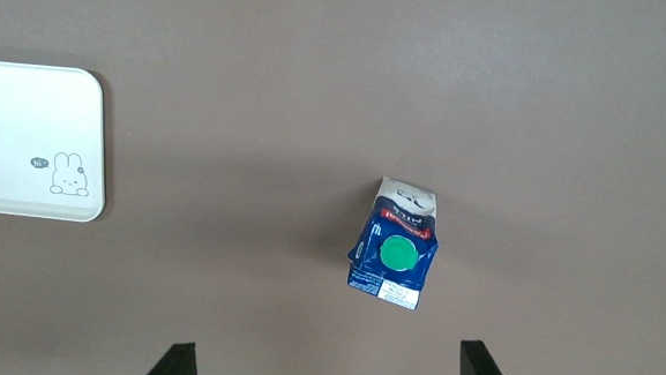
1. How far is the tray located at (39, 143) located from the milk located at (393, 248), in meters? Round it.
~0.56m
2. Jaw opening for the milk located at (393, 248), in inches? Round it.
~3in
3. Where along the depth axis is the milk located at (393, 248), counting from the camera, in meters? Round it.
~0.42m
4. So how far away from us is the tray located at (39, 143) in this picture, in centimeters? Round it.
~64cm
